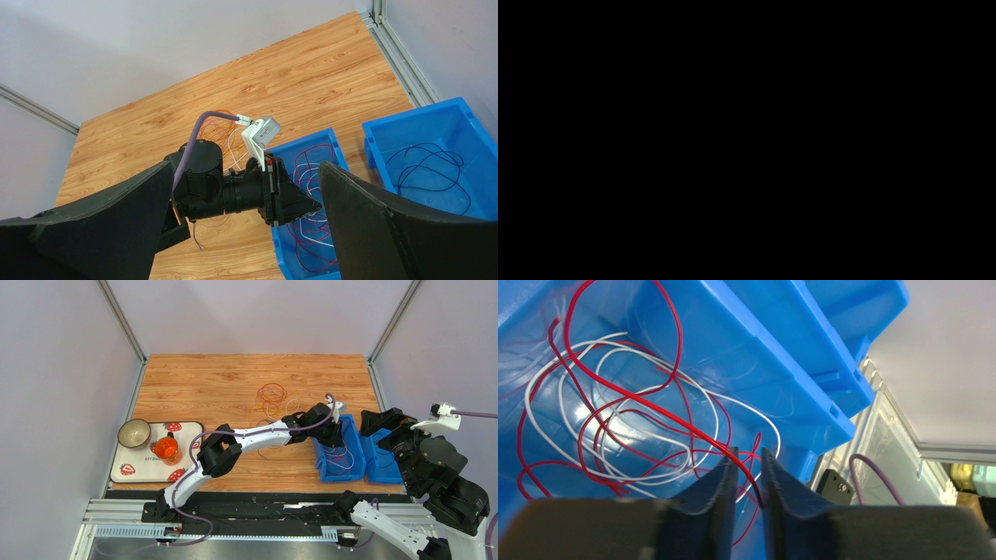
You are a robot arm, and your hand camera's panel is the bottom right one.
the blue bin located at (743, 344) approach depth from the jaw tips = 5.7cm
